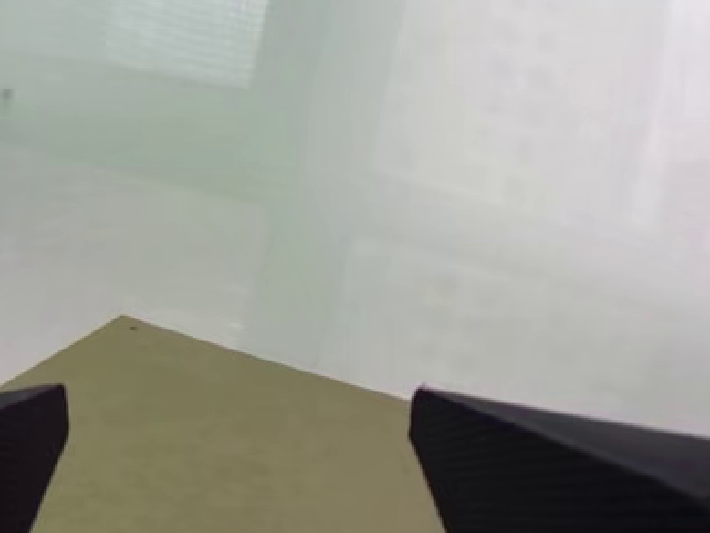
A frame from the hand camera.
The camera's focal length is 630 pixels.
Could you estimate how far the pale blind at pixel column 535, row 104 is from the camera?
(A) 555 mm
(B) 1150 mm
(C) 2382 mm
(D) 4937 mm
A
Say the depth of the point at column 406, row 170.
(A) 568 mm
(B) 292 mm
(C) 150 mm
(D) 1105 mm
A
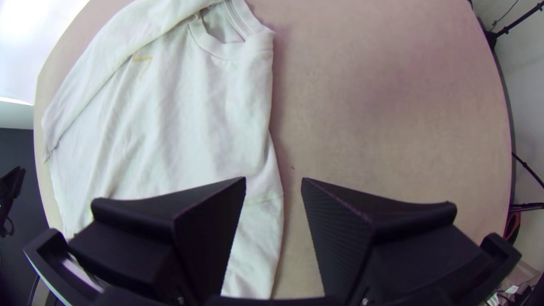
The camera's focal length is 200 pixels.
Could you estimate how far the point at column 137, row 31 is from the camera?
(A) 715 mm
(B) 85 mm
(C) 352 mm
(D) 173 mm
D
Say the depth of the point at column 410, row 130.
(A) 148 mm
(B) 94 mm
A
